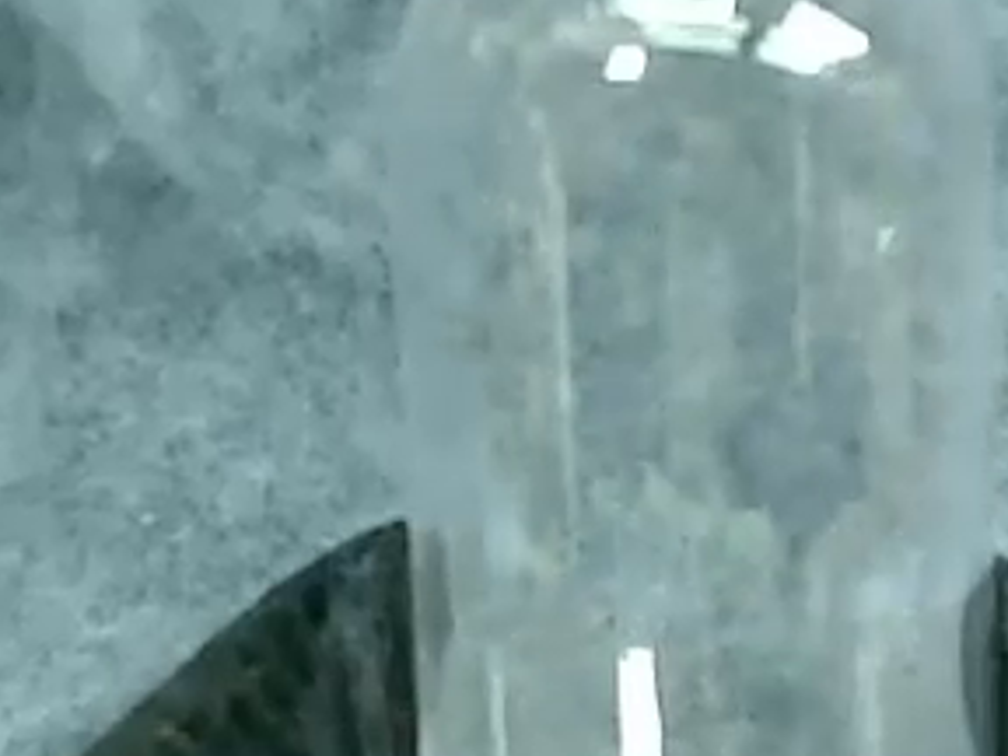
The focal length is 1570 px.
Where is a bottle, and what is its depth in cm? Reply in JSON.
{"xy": [691, 131], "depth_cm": 11.7}
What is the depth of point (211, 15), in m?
0.125
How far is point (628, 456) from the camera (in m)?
0.122
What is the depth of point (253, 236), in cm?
12.8
